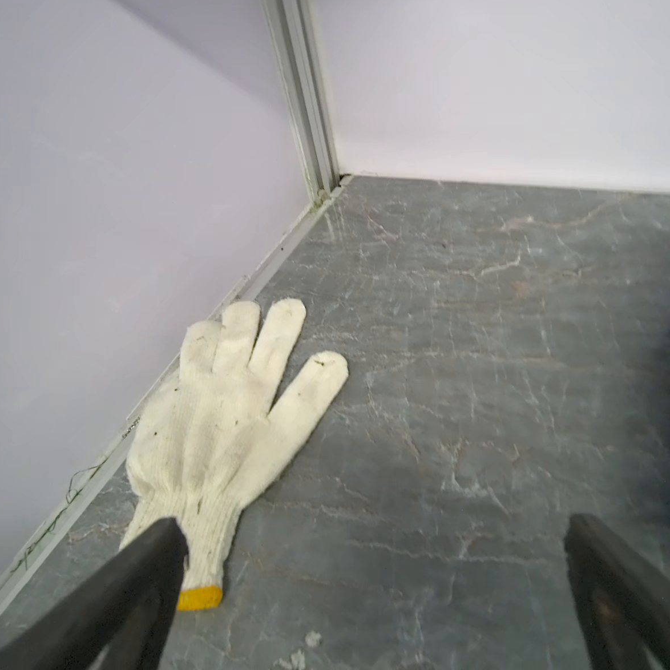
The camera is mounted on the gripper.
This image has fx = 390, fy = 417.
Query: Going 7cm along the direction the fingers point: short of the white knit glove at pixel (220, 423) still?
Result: yes
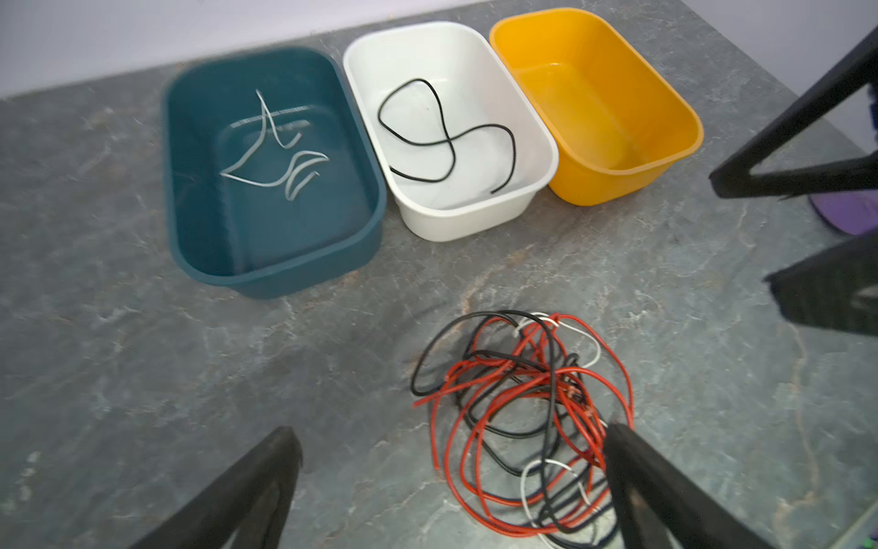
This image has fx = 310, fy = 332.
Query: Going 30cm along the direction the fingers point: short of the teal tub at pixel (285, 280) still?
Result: no
